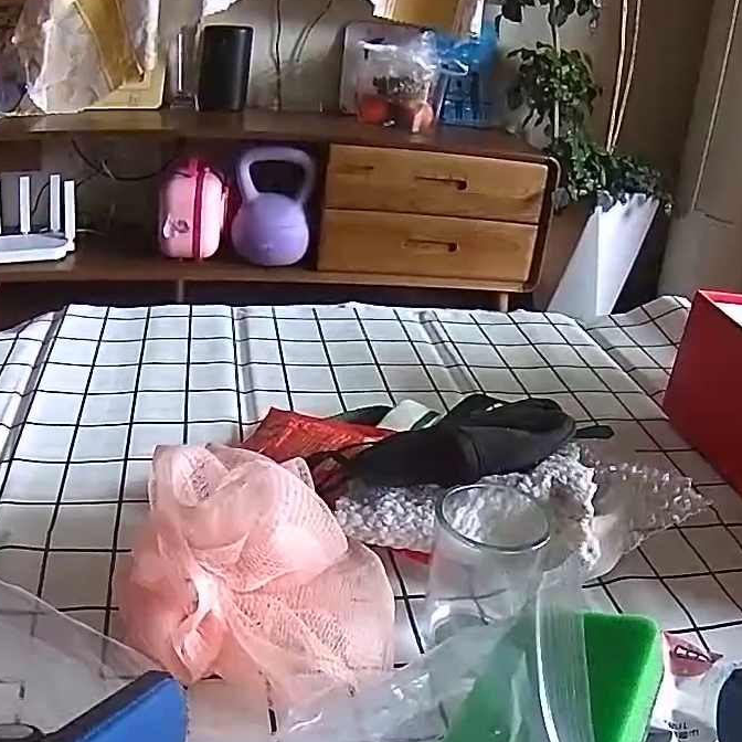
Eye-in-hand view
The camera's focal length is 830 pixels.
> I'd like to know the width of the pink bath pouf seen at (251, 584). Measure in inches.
4.8 in.
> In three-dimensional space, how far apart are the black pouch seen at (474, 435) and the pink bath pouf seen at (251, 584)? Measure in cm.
11.7 cm.
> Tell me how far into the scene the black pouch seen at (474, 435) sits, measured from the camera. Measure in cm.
36.6 cm.
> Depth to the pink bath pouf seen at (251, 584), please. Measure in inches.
12.9 in.
